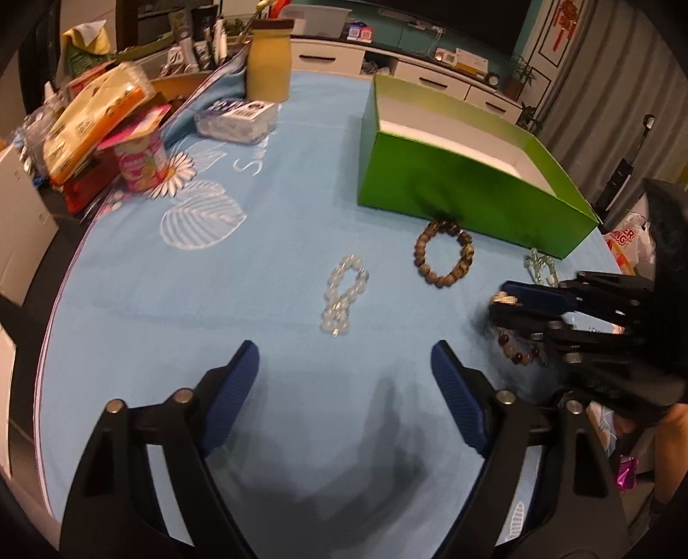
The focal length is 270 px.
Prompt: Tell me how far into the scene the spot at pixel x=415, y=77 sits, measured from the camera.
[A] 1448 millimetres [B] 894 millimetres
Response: A

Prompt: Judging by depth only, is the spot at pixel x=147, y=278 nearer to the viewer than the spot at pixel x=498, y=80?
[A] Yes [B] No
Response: A

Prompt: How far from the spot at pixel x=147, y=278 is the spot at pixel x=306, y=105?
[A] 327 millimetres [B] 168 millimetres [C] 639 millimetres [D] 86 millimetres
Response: A

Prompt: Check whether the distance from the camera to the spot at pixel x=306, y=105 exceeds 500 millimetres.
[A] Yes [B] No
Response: B

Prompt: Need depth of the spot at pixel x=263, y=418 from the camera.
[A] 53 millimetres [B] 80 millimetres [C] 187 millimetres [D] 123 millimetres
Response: D

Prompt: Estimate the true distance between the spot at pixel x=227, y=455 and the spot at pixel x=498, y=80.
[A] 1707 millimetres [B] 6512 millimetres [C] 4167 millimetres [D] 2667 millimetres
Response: D

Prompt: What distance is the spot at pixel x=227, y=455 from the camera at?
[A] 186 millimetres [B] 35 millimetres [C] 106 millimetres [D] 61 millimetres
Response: C

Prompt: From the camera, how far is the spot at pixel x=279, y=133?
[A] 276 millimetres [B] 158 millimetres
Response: A

